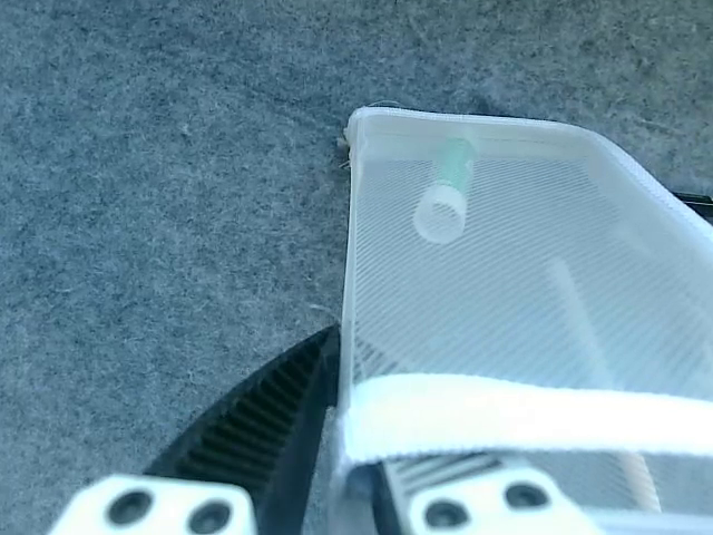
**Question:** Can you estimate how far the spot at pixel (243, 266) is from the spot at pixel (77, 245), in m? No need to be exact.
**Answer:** Estimated: 0.09 meters.

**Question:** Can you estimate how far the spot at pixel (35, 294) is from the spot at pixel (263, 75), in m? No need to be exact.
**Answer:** Estimated: 0.17 meters.

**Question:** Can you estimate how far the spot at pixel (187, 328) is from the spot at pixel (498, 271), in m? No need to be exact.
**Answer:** Estimated: 0.16 meters.

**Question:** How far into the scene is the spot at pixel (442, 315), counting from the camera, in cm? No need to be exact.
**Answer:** About 25 centimeters.

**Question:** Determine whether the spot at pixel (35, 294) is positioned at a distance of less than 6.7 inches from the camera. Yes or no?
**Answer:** No.

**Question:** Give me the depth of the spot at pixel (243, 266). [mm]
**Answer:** It's 263 millimeters away.

